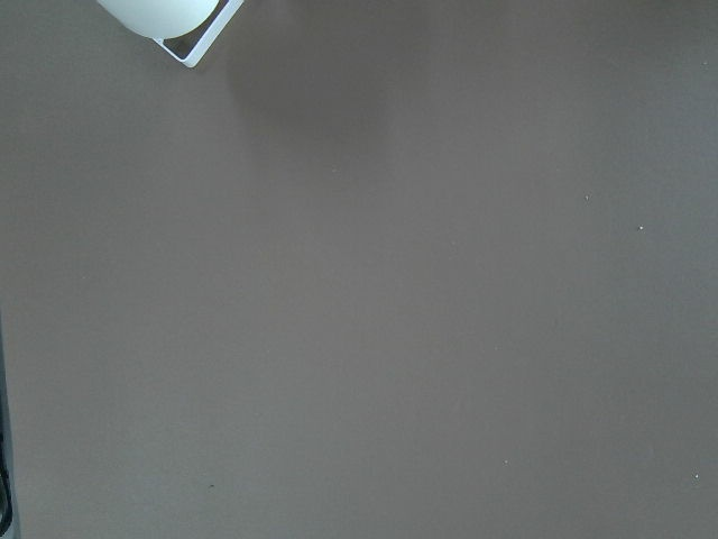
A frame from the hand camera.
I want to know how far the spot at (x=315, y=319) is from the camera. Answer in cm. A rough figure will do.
The spot at (x=315, y=319) sits about 38 cm away.
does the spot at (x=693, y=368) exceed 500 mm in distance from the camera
no
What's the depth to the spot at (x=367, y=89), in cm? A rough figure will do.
That's 37 cm.
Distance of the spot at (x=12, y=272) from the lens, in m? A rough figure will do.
It's about 0.40 m away.
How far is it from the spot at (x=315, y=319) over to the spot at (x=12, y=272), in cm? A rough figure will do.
roughly 24 cm
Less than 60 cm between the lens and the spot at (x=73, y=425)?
yes
